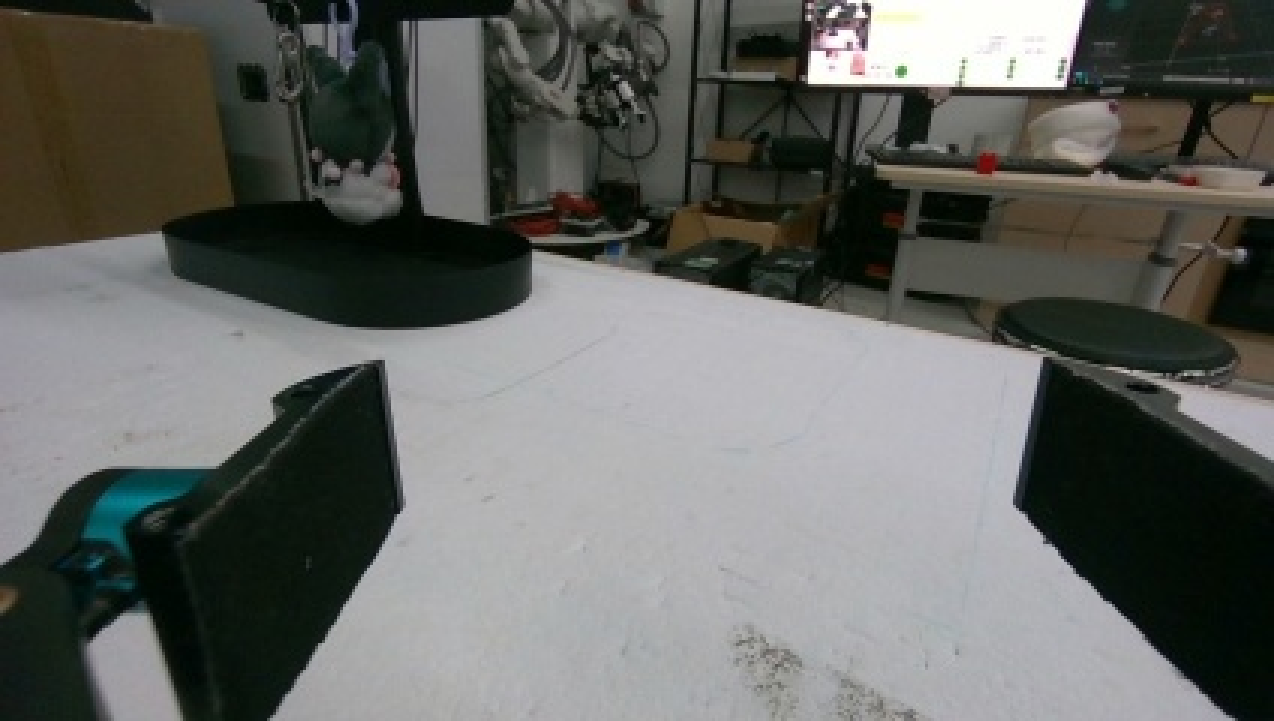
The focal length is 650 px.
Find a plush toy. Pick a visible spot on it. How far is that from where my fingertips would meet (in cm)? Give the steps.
Where the fingertips would meet: at (688, 409), depth ≈ 11.2 cm
Plush toy: at (353, 109), depth ≈ 45.5 cm
Forward = object depth - fingertip depth = 45.5 - 11.2 = 34.3 cm
Right of the fingertips ≈ -20.7 cm
Down from the fingertips ≈ -18.5 cm
Total distance = sqrt(forward^2 + right^2 + down^2) = sqrt(34.3^2 + (-20.7)^2 + (-18.5)^2) = 44.1 cm
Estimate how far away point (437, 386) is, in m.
0.31
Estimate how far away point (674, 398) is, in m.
0.30
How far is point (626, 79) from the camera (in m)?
2.98
